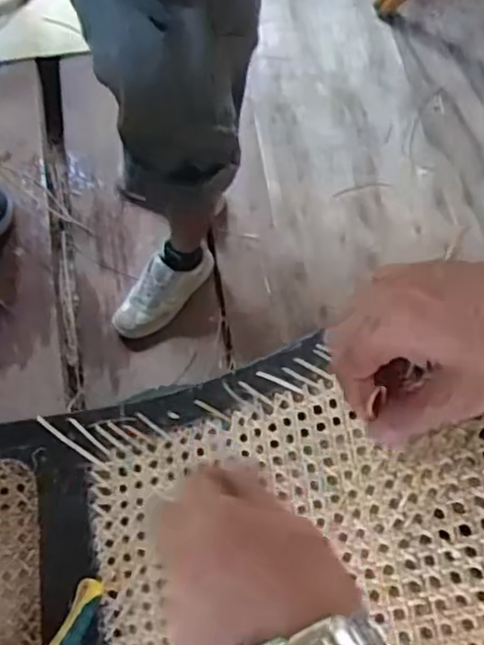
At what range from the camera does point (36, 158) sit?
175.0 centimetres

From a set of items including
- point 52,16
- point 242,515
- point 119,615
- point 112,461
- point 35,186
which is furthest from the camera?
point 52,16

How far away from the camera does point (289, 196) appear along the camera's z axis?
1.52 m

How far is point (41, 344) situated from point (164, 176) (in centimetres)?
50.0

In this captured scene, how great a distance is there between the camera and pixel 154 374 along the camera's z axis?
1.34 meters

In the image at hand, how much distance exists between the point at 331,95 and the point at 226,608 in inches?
61.79

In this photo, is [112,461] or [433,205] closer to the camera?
[112,461]

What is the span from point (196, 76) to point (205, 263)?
0.53m

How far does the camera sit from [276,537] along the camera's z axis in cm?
28.5

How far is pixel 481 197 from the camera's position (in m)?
1.49

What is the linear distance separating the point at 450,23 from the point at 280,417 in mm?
1550

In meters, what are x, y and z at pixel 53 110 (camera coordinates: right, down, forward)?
(-0.482, -0.539, 1.783)

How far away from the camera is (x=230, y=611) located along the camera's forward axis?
267mm

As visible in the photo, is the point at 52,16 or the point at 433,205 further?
the point at 52,16

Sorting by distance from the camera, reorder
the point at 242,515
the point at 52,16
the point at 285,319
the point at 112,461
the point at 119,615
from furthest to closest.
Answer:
the point at 52,16 > the point at 285,319 > the point at 112,461 > the point at 119,615 > the point at 242,515

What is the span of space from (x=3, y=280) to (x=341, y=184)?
2.526 ft

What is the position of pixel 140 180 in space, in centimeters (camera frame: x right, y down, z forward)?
(-16.1, -22.4, 109.4)

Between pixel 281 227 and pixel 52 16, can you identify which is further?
pixel 52 16

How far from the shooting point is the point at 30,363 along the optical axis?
1339mm

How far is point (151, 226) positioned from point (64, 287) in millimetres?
238

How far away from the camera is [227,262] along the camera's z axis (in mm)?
1461

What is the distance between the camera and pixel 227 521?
0.29 metres

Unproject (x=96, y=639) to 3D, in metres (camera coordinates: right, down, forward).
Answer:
(-0.101, 0.220, 0.446)
